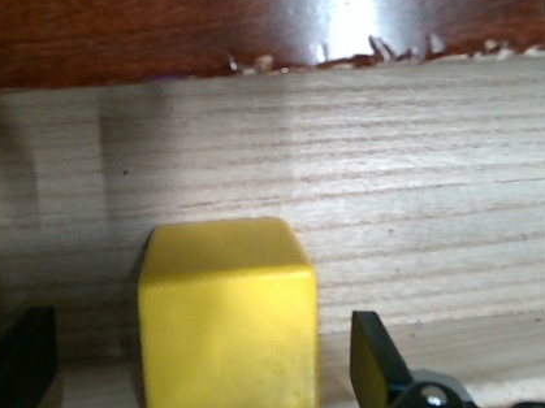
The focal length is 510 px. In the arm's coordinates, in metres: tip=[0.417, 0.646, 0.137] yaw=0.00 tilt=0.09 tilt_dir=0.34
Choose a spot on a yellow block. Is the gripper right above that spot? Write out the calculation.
Yellow block: at (228, 326)
Going straight down, the gripper lands at: (208, 322)
Error right in the image ≈ 0.005 m
Error up in the image ≈ 0.009 m
Image right, in the arm's axes = (cos(yaw), sin(yaw)) = (cos(0.00), sin(0.00)) = (1.000, 0.000)
Image up, in the arm's axes = (-sin(yaw), cos(yaw)) = (0.000, 1.000)
Move = error right × image right + error up × image up = 0.005 × (1.000, 0.000) + 0.009 × (0.000, 1.000) = (0.005, 0.009) m
New position = tip + move = (0.417, 0.646) + (0.005, 0.009) = (0.422, 0.655) m
Length of the move = √(0.005² + 0.009²) = 0.010 m
Lined up (within 0.02 m)? 0.010 < 0.02, so yes
